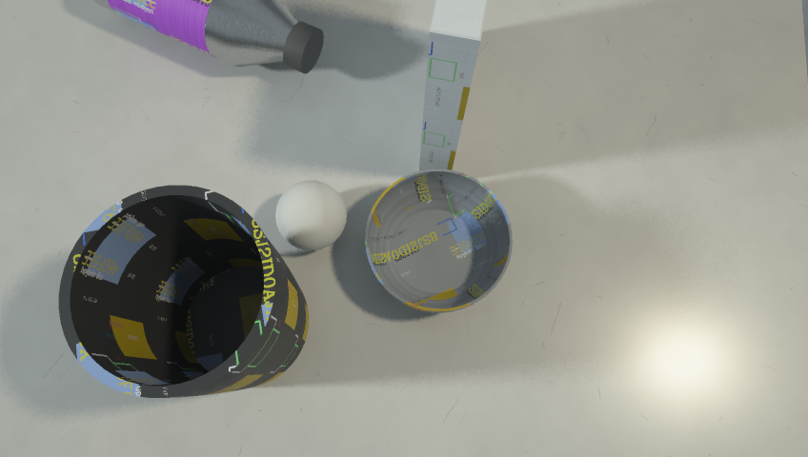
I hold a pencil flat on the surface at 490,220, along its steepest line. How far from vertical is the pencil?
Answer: 27°
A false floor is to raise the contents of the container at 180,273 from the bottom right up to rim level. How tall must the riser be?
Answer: 13 centimetres
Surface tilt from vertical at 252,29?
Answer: 48°
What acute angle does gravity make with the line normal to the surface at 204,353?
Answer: 0°
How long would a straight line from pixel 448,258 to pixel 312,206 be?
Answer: 9 centimetres
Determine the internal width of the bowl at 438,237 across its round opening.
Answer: 8 centimetres
